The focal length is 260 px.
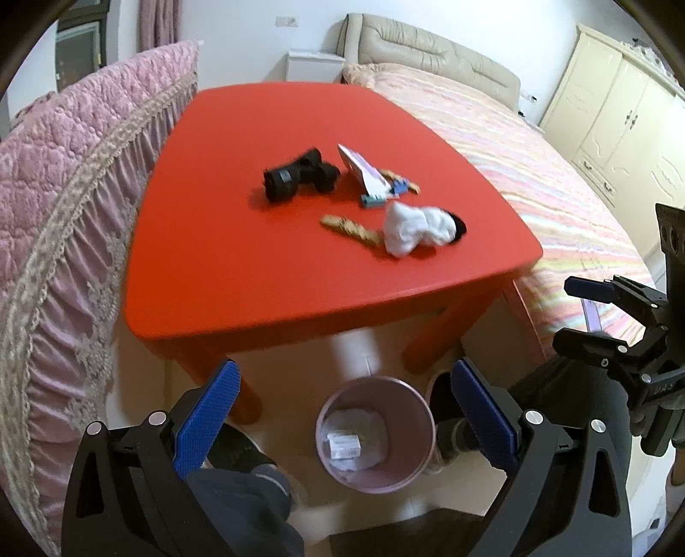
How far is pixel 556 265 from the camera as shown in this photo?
41.9cm

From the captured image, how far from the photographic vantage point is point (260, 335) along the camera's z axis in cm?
19.2

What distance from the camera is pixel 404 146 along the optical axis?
397 millimetres

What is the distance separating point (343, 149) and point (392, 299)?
7.13 inches

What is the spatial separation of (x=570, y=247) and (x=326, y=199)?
644mm

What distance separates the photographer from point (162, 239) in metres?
0.202

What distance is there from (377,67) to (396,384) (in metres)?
1.688

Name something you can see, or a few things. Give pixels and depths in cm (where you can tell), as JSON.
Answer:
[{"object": "small white box", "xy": [343, 446], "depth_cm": 50.1}, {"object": "cream wardrobe", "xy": [621, 120]}, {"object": "white-and-pink carton", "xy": [364, 169], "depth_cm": 25.2}, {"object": "striped bed", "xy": [535, 163], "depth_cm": 84.8}, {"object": "red table", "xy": [266, 274], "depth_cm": 20.3}, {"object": "pink trash bin", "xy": [422, 450], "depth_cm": 39.7}]

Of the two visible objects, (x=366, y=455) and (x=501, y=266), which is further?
(x=366, y=455)

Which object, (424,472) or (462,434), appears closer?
(462,434)

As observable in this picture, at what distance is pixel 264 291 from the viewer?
0.194 metres

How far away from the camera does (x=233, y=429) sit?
488mm

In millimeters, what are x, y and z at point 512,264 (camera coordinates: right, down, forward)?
(203, -32, 275)

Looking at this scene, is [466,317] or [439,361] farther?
[439,361]

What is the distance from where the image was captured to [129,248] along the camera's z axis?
31.4 centimetres

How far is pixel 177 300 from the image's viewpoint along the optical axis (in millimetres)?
174

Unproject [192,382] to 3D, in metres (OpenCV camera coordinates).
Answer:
(-0.387, 0.231, 0.558)

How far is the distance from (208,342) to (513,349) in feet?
1.732
